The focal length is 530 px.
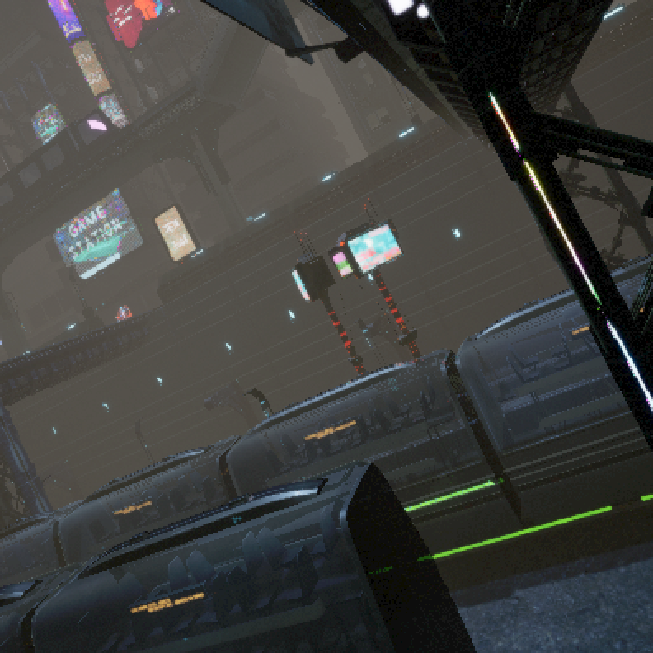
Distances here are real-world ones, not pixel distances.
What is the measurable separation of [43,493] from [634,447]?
90.2 feet

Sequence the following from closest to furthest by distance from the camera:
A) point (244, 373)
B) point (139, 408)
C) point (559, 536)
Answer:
point (559, 536) → point (244, 373) → point (139, 408)

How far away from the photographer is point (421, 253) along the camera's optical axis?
31.7 meters

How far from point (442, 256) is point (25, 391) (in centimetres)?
2477

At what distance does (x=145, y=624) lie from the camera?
11.8 metres

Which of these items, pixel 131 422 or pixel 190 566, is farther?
pixel 131 422

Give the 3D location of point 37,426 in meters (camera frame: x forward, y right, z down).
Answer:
(45.99, -23.70, 7.76)

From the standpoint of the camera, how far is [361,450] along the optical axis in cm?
1625

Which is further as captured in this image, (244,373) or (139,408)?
(139,408)

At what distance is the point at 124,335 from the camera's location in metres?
37.8

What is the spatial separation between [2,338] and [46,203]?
1499cm

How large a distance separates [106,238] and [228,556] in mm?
41324

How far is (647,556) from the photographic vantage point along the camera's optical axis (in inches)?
530

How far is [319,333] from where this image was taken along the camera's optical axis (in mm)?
35139

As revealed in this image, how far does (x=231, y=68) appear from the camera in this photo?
115ft

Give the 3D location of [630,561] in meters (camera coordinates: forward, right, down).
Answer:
(13.59, 7.44, 5.59)

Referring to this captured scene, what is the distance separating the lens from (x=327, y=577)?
11.2 meters

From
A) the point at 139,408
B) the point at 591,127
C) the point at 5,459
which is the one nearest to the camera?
the point at 591,127

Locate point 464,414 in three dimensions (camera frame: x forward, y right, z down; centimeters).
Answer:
(1480, 379, 230)

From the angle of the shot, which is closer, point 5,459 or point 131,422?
point 5,459

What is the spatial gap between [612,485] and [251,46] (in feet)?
113

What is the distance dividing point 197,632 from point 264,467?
26.8 ft

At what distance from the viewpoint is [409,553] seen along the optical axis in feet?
35.1
